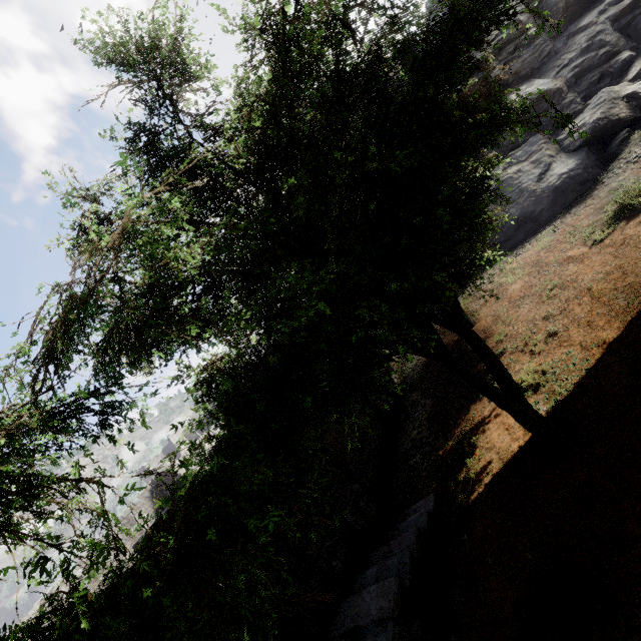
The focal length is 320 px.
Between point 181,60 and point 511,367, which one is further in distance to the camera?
point 511,367

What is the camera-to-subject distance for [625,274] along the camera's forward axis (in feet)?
30.6

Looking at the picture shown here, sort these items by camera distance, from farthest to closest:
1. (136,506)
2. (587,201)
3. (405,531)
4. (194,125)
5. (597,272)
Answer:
(136,506)
(587,201)
(597,272)
(405,531)
(194,125)

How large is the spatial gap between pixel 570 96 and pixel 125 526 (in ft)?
123

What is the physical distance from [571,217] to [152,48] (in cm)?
1657

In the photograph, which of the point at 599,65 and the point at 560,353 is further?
the point at 599,65

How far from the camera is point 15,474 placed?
2207 millimetres

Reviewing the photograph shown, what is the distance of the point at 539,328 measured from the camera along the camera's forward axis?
1089 cm

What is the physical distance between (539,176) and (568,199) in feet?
6.32

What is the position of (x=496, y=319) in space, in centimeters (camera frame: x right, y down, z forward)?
(745, -2, 1358)

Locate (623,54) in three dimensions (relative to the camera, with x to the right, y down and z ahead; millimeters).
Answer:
(14771, -12964, 15625)

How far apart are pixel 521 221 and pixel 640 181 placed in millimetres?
5847

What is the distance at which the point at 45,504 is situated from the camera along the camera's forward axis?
2289 millimetres

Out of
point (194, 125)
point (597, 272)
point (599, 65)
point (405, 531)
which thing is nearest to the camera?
point (194, 125)

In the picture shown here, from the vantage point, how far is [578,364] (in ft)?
28.1

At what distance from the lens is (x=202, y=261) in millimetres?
4582

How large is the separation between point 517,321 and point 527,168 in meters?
9.72

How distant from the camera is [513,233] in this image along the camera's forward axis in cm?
1736

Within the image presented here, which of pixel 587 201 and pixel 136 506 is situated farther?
pixel 136 506

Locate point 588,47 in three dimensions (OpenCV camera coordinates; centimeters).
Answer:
(1369, -1394, 1638)

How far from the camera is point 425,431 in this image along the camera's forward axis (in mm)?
12430

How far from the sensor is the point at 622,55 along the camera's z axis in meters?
15.6

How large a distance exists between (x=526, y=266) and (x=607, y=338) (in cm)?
722
